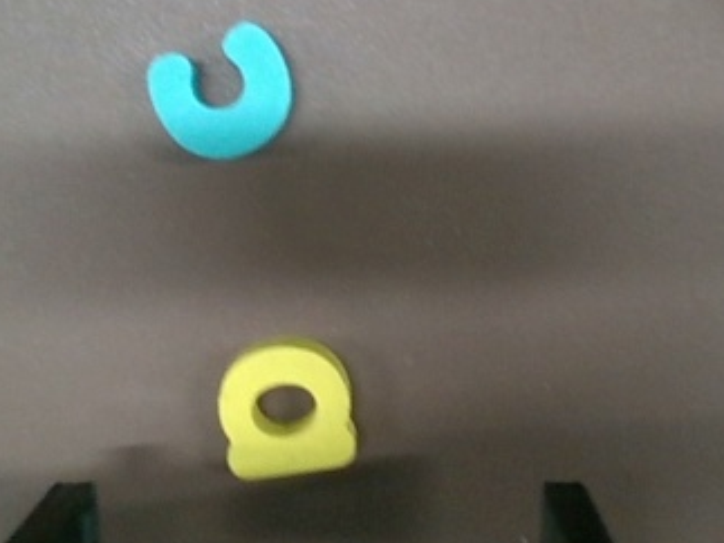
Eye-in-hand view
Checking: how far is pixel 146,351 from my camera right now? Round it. Approximately 7 inches
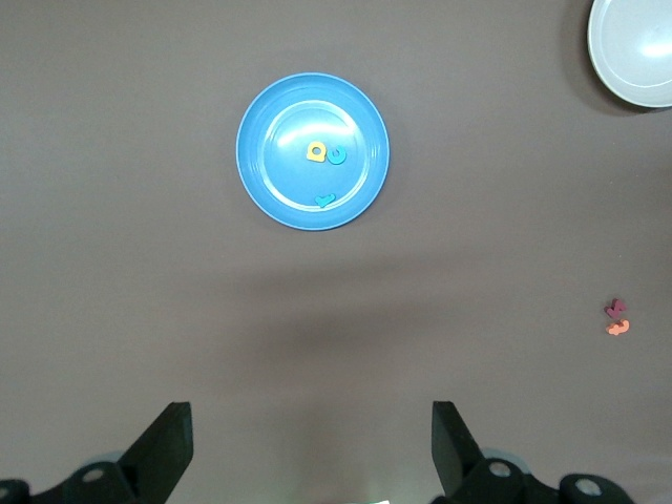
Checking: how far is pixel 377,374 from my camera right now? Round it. Approximately 24 inches
